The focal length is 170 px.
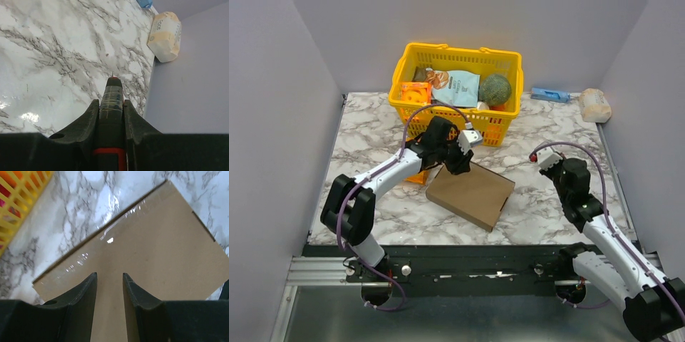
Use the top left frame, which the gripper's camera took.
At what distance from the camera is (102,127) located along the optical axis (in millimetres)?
104

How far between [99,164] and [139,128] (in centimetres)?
3.0

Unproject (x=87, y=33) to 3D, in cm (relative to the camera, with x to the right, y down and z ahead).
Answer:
(-5.8, -11.3, 36.2)

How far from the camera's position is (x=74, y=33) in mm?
338

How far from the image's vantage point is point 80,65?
34.0cm

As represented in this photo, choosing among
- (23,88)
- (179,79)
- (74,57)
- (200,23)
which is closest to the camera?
(23,88)

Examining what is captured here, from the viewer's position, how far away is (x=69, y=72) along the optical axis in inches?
12.62

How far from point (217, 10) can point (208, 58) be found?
18.1 cm

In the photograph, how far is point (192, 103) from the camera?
43.9 centimetres

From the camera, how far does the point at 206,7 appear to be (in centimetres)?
54.0

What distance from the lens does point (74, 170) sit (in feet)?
0.209

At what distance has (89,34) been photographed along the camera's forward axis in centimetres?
36.5

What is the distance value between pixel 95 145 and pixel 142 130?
0.032 metres

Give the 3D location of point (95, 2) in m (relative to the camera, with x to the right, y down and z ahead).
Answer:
(-0.044, -0.194, 0.391)

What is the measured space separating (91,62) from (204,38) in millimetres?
366

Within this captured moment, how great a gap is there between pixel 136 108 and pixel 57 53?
0.795 ft

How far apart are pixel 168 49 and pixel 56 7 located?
1.099 ft

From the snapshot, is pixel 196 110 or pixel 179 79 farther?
pixel 179 79

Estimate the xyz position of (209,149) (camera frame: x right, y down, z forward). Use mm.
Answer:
(22, 15, 38)

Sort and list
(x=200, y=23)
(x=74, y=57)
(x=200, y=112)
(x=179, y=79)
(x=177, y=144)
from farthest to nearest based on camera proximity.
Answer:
(x=200, y=23), (x=179, y=79), (x=200, y=112), (x=74, y=57), (x=177, y=144)

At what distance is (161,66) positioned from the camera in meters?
0.573

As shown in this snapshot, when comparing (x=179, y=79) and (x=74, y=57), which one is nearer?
(x=74, y=57)

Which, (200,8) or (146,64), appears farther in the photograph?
(200,8)
